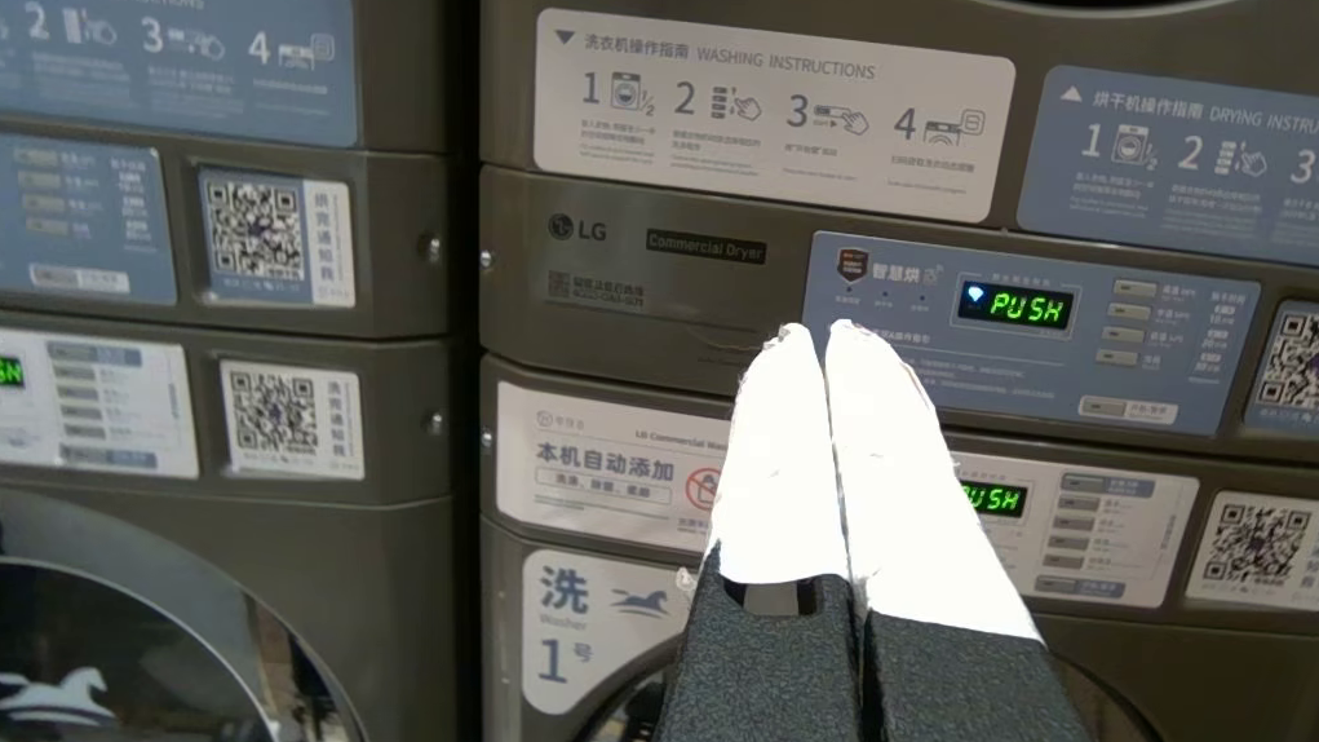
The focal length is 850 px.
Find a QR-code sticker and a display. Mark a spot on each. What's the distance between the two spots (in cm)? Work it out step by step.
QR-code sticker: pixel (1274, 543), depth ~ 59.6 cm
Display: pixel (999, 304), depth ~ 53.1 cm
Offset in the image plane ~ 26.9 cm
Depth offset = 59.6 - 53.1 = 6.5 cm
Total distance = sqrt(offset in the image plane**2 + depth offset**2) = sqrt(26.9**2 + 6.5**2) = 27.7 cm
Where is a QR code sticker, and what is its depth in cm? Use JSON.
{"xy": [1314, 369], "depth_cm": 54.7}
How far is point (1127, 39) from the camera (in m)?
0.476
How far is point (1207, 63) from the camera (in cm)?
48.0
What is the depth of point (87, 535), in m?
0.654
